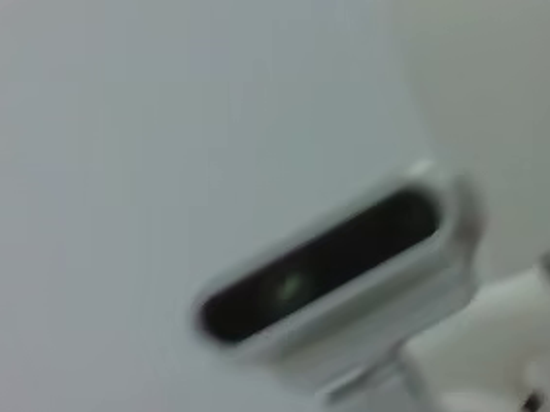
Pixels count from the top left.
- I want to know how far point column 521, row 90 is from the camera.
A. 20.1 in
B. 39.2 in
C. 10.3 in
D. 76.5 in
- D. 76.5 in
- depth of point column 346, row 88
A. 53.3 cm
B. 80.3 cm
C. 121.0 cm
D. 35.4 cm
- B. 80.3 cm
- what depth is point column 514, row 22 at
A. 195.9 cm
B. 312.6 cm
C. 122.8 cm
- A. 195.9 cm
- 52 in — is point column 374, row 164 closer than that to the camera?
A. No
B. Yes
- B. Yes
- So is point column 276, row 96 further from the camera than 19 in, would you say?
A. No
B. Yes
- B. Yes
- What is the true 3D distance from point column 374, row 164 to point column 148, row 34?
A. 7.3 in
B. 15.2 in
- A. 7.3 in
